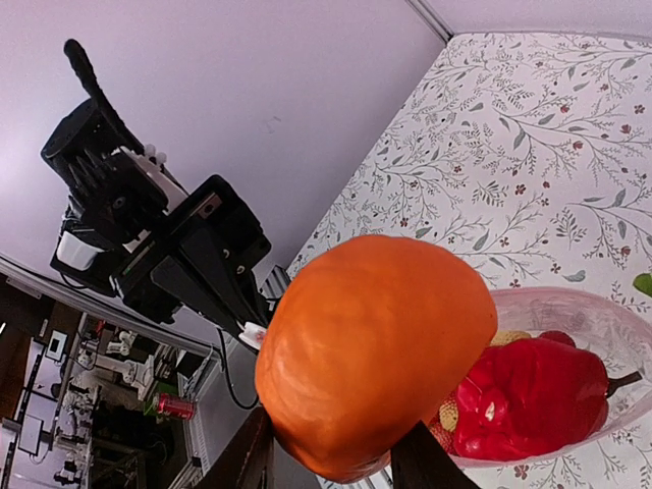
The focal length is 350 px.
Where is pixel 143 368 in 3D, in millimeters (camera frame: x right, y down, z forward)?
(-780, 531, 1267)

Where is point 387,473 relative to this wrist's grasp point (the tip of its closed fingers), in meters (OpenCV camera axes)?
(0.077, 0.248, 0.287)

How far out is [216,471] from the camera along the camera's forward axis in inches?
2.37

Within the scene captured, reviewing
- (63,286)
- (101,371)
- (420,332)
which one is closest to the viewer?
(420,332)

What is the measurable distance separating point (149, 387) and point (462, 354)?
147.7 cm

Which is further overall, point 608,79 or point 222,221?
point 608,79

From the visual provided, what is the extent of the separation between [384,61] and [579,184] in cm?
54.7

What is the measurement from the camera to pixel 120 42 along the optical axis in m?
0.509

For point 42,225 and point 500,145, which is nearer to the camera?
point 500,145

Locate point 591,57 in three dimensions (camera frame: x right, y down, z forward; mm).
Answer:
(415, -291, 381)

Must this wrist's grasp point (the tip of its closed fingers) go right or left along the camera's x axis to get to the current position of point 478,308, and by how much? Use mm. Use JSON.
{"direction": "right", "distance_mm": 37}

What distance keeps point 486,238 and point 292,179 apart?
0.464 m

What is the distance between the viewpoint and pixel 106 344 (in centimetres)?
83.9

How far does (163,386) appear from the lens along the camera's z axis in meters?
1.250

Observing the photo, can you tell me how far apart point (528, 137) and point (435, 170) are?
0.570ft

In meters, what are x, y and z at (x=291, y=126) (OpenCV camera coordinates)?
(-0.076, -0.250, 0.720)

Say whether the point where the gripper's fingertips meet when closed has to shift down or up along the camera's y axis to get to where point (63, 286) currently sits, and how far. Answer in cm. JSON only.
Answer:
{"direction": "down", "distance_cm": 5.2}

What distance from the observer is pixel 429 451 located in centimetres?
6.5

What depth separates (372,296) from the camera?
7.8 centimetres

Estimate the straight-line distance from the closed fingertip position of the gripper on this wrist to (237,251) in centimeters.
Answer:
15.7

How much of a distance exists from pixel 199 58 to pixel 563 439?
2.458ft

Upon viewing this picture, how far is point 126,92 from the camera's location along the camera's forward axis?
558mm

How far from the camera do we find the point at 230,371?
31.68 inches

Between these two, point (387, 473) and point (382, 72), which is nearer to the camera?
point (387, 473)

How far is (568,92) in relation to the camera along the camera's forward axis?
40.2 cm

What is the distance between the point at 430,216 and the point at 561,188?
0.215 metres

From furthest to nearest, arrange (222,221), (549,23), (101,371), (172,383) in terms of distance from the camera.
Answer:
(101,371), (172,383), (549,23), (222,221)
